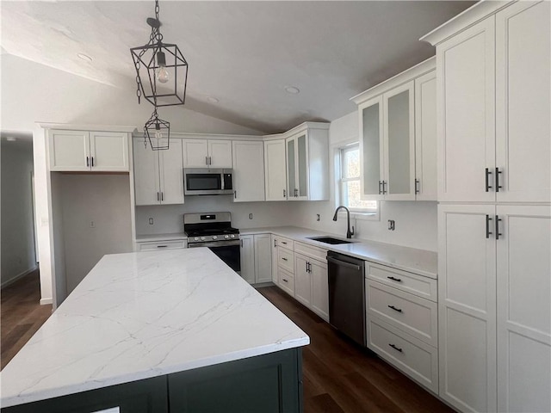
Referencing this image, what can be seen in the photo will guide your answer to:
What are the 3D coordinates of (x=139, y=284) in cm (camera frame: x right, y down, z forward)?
(-79, 45, 179)

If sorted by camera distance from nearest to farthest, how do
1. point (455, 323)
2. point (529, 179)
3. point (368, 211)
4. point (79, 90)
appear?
point (529, 179) → point (455, 323) → point (368, 211) → point (79, 90)

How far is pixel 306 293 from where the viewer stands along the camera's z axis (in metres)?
3.73

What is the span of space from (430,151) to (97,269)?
100 inches

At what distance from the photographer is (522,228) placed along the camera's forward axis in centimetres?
152

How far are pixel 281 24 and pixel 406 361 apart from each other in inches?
107

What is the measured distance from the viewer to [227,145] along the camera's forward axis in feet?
15.6

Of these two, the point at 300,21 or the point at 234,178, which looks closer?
the point at 300,21

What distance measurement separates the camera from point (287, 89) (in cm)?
348

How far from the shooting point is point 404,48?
235cm

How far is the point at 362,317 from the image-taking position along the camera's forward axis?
8.84 feet

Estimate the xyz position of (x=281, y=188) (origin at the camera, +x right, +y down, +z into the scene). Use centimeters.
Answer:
(10, -27, 475)

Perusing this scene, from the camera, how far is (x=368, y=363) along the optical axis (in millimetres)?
2588

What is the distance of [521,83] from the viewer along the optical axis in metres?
1.49

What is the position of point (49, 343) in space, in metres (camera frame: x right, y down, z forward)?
(-0.79, 0.48, 1.08)

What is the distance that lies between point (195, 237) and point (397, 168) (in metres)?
2.85

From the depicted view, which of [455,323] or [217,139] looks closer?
[455,323]

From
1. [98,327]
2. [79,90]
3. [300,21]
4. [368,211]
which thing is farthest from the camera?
[79,90]

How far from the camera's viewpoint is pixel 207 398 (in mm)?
1004

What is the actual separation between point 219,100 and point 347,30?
238 cm

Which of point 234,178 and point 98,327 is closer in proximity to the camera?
point 98,327

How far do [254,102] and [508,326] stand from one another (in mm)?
3498

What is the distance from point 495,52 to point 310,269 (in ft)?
8.65
